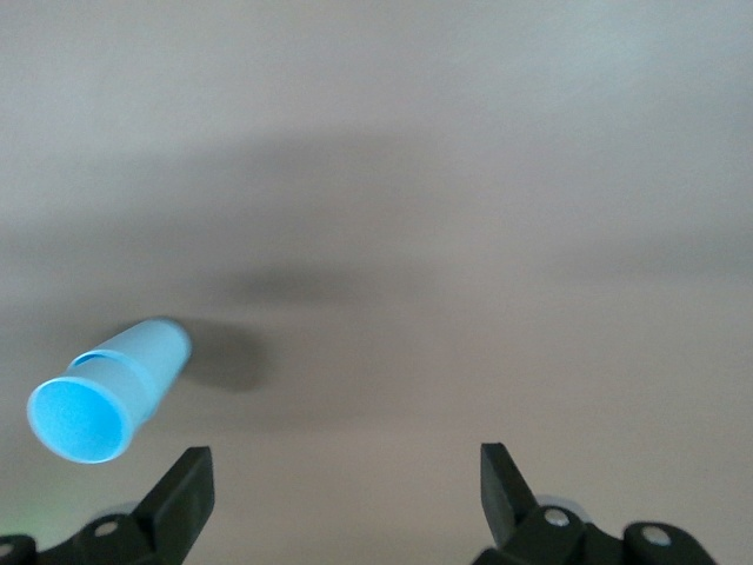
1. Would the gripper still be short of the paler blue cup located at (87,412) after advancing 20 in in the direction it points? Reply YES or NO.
NO
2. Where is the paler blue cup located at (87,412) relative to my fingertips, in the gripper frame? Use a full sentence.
It's 8.3 in left, 2.3 in down and 7.0 in forward in the gripper's frame.
